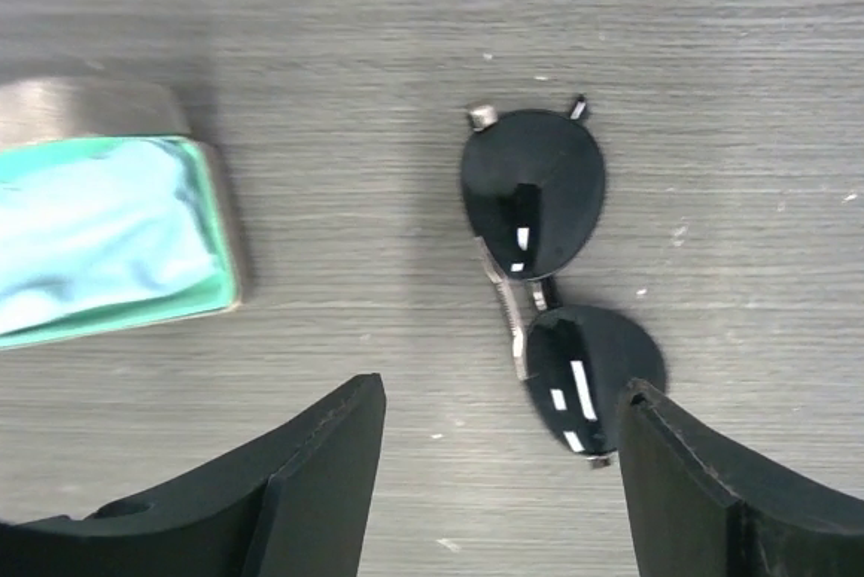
**How much lateral travel brings the tool tip in line with the light blue cloth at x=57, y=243? (Unit: inches)**
6.9 inches left

**Along the line the hand is pointing, how far ahead of the fingertips does the light blue cloth lie? (Unit: inches)**
~4.0 inches

